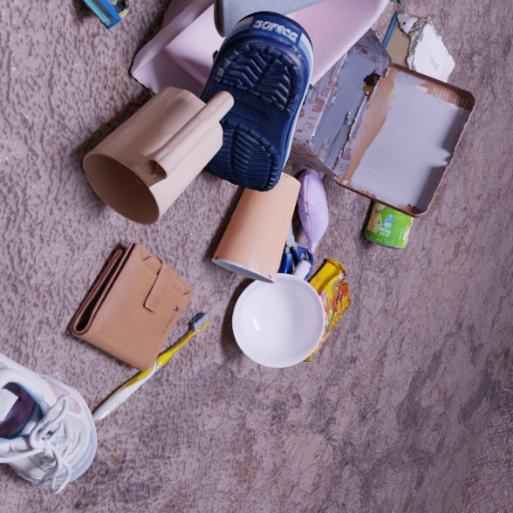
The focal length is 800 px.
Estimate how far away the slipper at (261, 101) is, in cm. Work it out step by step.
Edge pixels: (281, 14), (227, 181)
True size parallel to the image plane ≈ 16.9 cm
Size in pixels = √((281 − 227)² + (181 − 14)²) = 176 px
Depth = focal length × true size / size in pixels = 800 × 16.9 / 176 = 76.8 cm
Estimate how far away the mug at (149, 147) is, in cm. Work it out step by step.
Edge pixels: (226, 91), (110, 207)
True size parallel to the image plane ≈ 14.6 cm
Size in pixels = √((226 − 110)² + (207 − 91)²) = 164 px
Depth = focal length × true size / size in pixels = 800 × 14.6 / 164 = 71.2 cm
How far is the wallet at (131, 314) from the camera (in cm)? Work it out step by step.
Edge pixels: (162, 260), (105, 352)
True size parallel to the image plane ≈ 11.1 cm
Size in pixels = √((162 − 105)² + (352 − 260)²) = 108 px
Depth = focal length × true size / size in pixels = 800 × 11.1 / 108 = 82.2 cm
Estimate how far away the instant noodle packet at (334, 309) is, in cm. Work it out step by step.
Edge pixels: (330, 259), (306, 362)
True size parallel to the image plane ≈ 15.7 cm
Size in pixels = √((330 − 306)² + (362 − 259)²) = 106 px
Depth = focal length × true size / size in pixels = 800 × 15.7 / 106 = 118.5 cm
